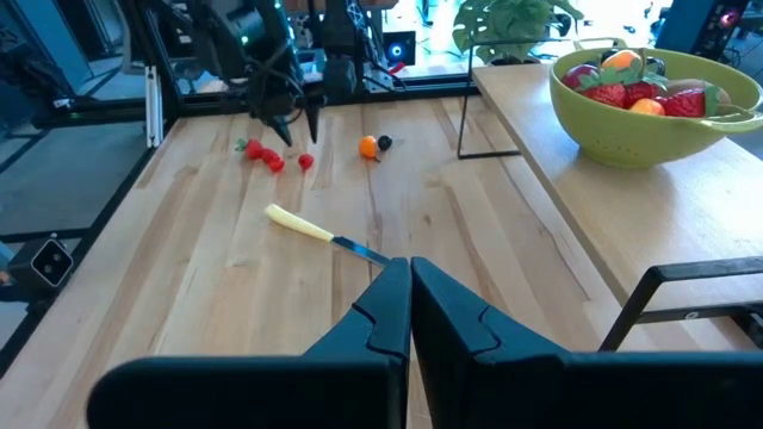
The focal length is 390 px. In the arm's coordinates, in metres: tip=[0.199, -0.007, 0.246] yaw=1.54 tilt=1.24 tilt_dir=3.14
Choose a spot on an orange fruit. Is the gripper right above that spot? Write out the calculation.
Orange fruit: pixel (621, 58)
Where the gripper would land: below the image
Gap right in the image: about 0.184 m
Gap up in the image: about 0.248 m
Image right, in the arm's axes = (cos(yaw), sin(yaw)) = (cos(1.54), sin(1.54)) = (0.031, 1.000)
Image up, in the arm's axes = (-sin(yaw), cos(yaw)) = (-1.000, 0.031)
Move = gap right * image right + gap up * image up = 0.184 * (0.031, 1.000) + 0.248 * (-1.000, 0.031) = (-0.242, 0.192) m
Goal = tip + move = (0.199, -0.007) + (-0.242, 0.192) = (-0.043, 0.185) m
Distance to move = sqrt((-0.242)^2 + 0.192^2) = 0.309 m
Lined up (within 0.02 m)? 0.309 >= 0.02, so no
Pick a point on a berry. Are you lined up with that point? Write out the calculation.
Berry: pixel (641, 89)
Where the gripper would land: below the image
Gap right in the image: about 0.188 m
Gap up in the image: about 0.214 m
Image right, in the arm's axes = (cos(yaw), sin(yaw)) = (cos(1.54), sin(1.54)) = (0.031, 1.000)
Image up, in the arm's axes = (-sin(yaw), cos(yaw)) = (-1.000, 0.031)
Move = gap right * image right + gap up * image up = 0.188 * (0.031, 1.000) + 0.214 * (-1.000, 0.031) = (-0.208, 0.195) m
Goal = tip + move = (0.199, -0.007) + (-0.208, 0.195) = (-0.009, 0.188) m
Distance to move = sqrt((-0.208)^2 + 0.195^2) = 0.285 m
Lined up (within 0.02 m)? 0.285 >= 0.02, so no
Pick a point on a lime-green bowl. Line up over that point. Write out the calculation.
Lime-green bowl: pixel (626, 138)
Where the gripper would land: below the image
Gap right in the image: about 0.172 m
Gap up in the image: about 0.188 m
Image right, in the arm's axes = (cos(yaw), sin(yaw)) = (cos(1.54), sin(1.54)) = (0.031, 1.000)
Image up, in the arm's axes = (-sin(yaw), cos(yaw)) = (-1.000, 0.031)
Move = gap right * image right + gap up * image up = 0.172 * (0.031, 1.000) + 0.188 * (-1.000, 0.031) = (-0.183, 0.178) m
Goal = tip + move = (0.199, -0.007) + (-0.183, 0.178) = (0.016, 0.171) m
Distance to move = sqrt((-0.183)^2 + 0.178^2) = 0.255 m
Already lined up (within 0.02 m)? 0.255 >= 0.02, so no
